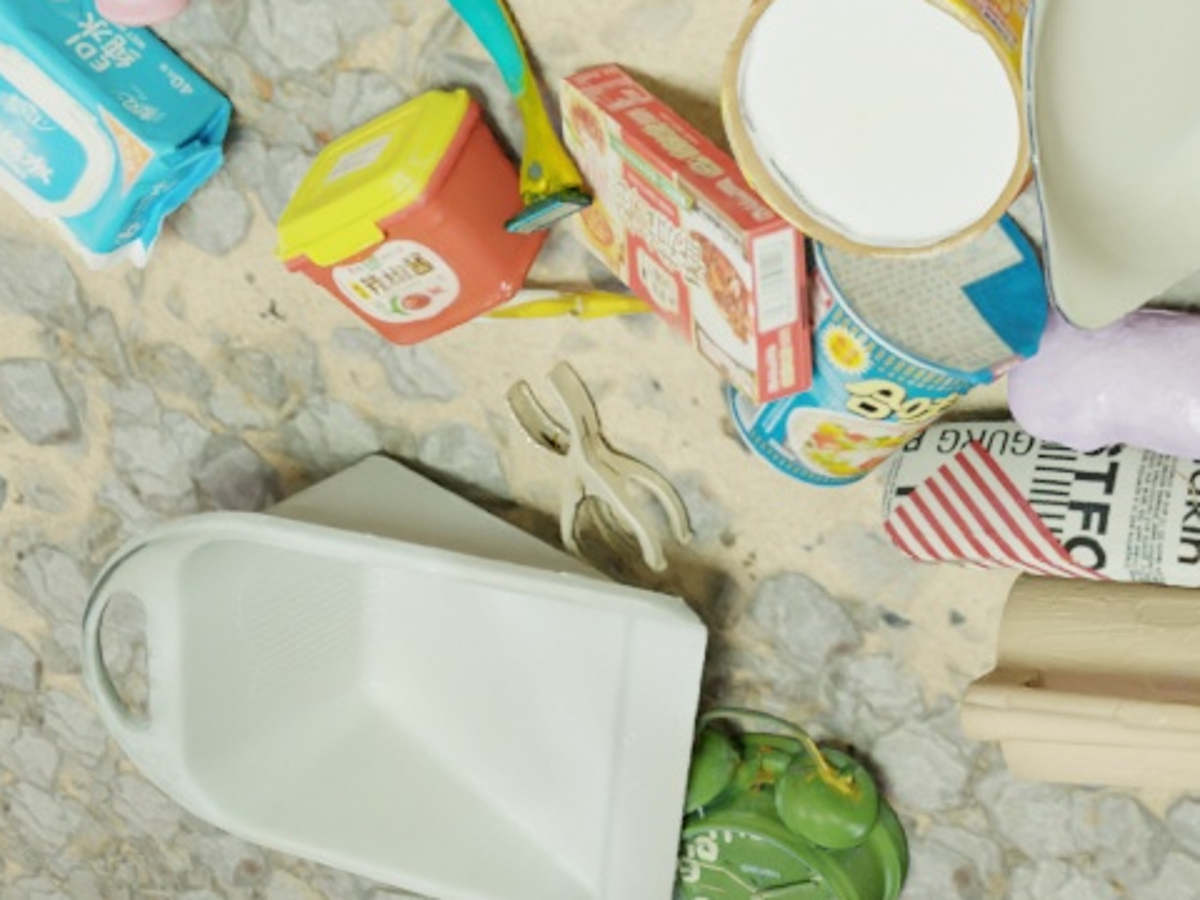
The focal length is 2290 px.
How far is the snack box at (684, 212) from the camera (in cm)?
87.0
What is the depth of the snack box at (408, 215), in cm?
94.9
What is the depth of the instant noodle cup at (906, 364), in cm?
88.0
